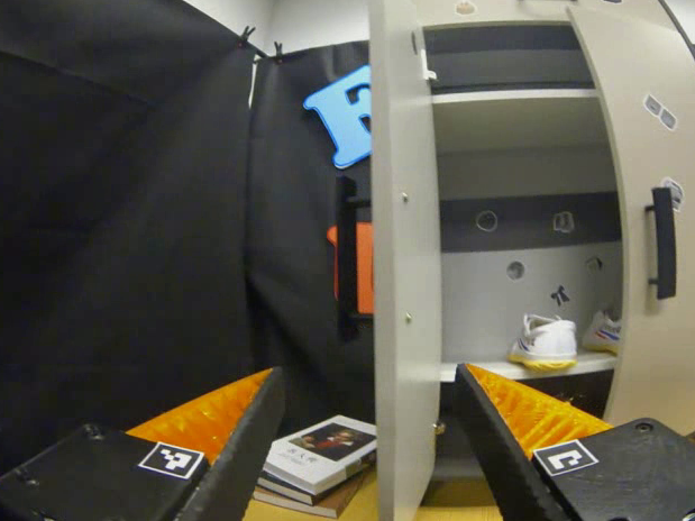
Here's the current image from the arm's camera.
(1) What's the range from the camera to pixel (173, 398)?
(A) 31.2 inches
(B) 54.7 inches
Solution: A
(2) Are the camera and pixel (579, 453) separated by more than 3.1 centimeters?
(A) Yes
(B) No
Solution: A
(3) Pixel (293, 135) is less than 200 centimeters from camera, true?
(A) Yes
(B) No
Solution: A
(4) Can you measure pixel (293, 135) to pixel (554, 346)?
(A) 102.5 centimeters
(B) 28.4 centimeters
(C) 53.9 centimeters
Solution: A
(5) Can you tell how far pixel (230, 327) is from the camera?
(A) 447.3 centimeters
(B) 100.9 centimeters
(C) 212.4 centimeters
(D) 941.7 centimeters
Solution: B
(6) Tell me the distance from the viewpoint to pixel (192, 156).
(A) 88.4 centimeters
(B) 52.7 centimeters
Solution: A
